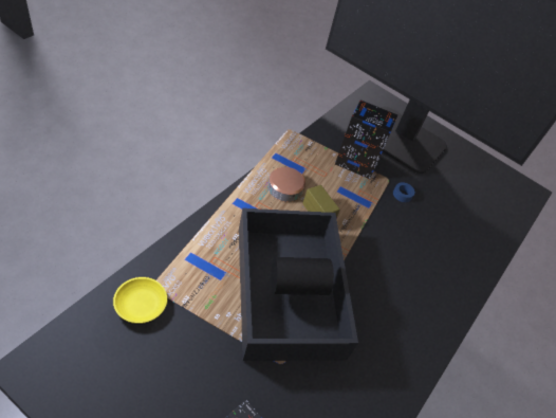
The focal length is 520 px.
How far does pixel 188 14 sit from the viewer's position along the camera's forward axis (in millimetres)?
2780

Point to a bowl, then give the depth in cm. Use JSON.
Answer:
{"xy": [140, 300], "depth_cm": 98.9}

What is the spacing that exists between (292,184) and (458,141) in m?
0.563

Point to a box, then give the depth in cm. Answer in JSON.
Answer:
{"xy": [365, 139], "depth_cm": 122.3}

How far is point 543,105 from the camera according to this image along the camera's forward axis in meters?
1.130

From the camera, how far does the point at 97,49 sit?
97.20 inches

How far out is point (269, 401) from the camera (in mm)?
912

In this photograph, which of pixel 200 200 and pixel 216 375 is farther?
pixel 200 200

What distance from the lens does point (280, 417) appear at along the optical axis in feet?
2.945

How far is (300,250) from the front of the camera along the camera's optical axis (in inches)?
44.30

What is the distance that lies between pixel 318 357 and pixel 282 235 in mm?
290

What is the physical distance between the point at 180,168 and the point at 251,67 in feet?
2.549

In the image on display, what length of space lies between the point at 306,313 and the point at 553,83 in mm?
713

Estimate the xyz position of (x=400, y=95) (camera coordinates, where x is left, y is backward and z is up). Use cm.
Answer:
(-62.2, -264.6, 57.6)

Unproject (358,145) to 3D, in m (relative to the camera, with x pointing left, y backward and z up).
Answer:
(-0.194, -1.243, 0.152)

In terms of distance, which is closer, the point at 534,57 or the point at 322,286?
the point at 322,286

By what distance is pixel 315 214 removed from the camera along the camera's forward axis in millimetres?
1102

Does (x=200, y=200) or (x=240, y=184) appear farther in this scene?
(x=200, y=200)

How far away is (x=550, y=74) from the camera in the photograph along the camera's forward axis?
3.567 ft
